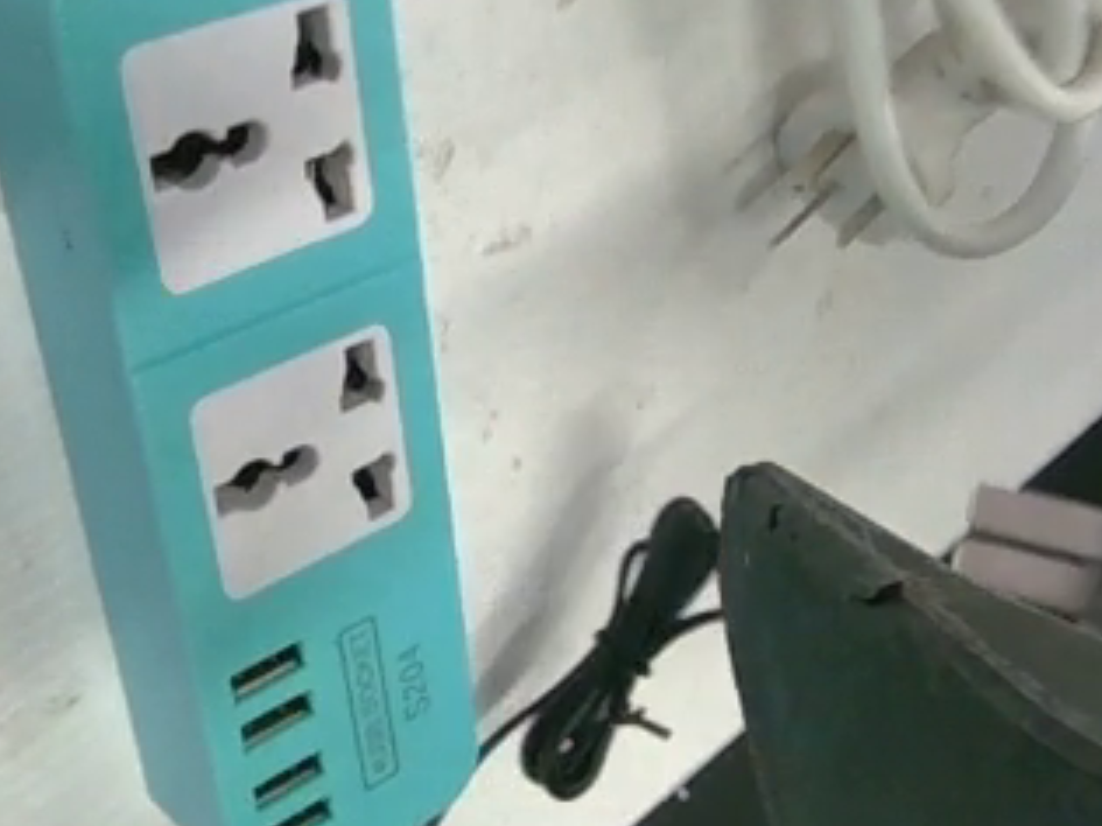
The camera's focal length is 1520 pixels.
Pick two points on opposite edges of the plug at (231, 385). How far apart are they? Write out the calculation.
Actual size ≈ 5.5 cm
Edges: (61, 421), (431, 343)
Size in the image = √((431 - 61)² + (421 - 343)²) = 378 px
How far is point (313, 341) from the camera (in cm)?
21.2
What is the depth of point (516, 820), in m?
0.322
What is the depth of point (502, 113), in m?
0.262
